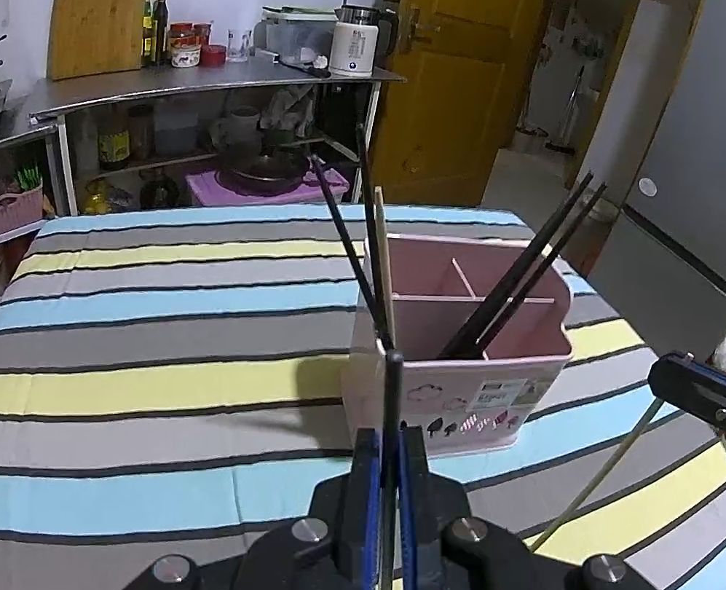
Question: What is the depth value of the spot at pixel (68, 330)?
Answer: 0.360 metres

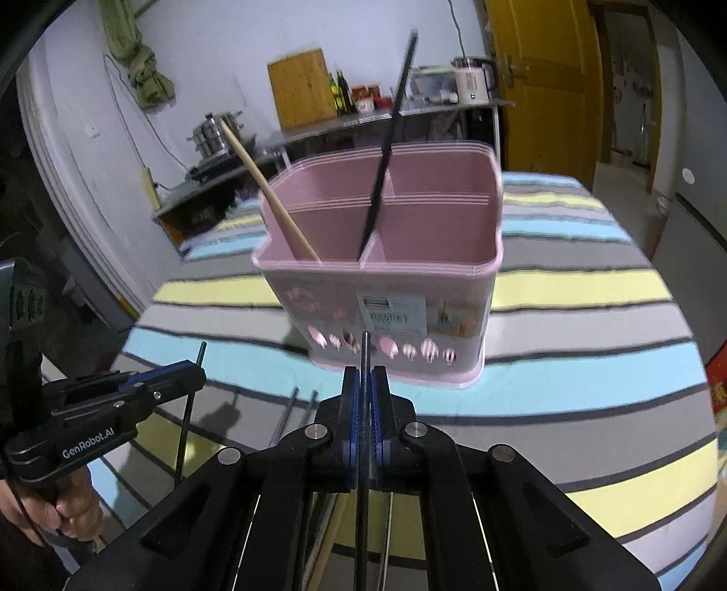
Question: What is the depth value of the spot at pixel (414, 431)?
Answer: 0.077 metres

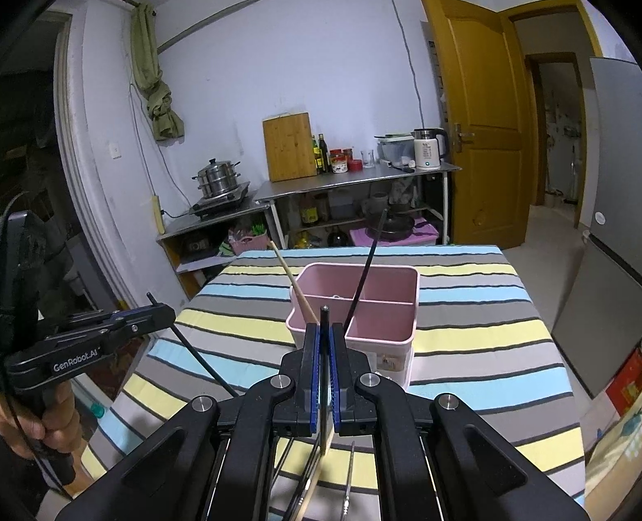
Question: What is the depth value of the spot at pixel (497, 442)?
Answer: 0.043 metres

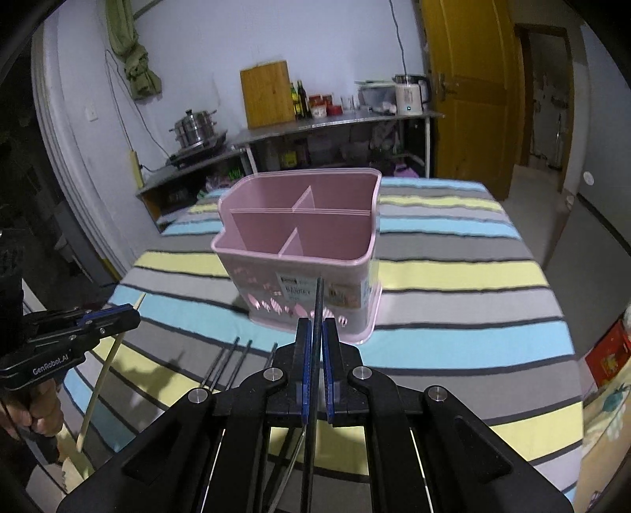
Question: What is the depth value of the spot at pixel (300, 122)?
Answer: 1.228 metres

